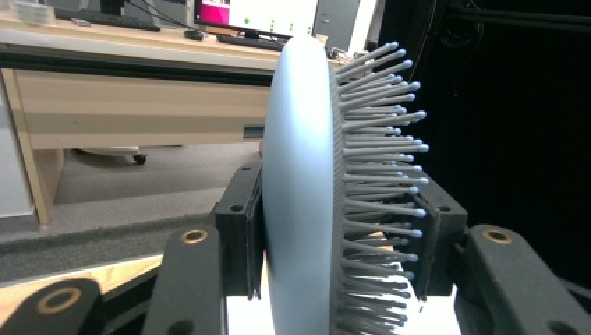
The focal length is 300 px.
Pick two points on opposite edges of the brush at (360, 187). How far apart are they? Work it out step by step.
True size ≈ 4.3 cm
Endpoints: (263, 184), (419, 190)
Size in pixels = √((419 − 263)² + (190 − 184)²) = 156 px
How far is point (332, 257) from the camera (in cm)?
7.2
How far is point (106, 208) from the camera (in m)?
1.327
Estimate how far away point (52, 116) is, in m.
1.044
